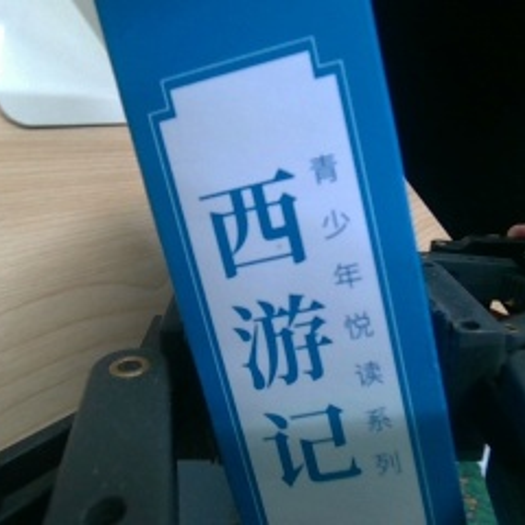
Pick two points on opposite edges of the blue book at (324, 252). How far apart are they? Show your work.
Actual size ≈ 3.4 cm
Endpoints: (173, 282), (412, 236)
Size in pixels = sqrt((412 - 173)^2 + (282 - 236)^2) = 243 px
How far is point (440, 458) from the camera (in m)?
0.070
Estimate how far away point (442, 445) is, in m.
0.070
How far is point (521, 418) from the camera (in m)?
0.066
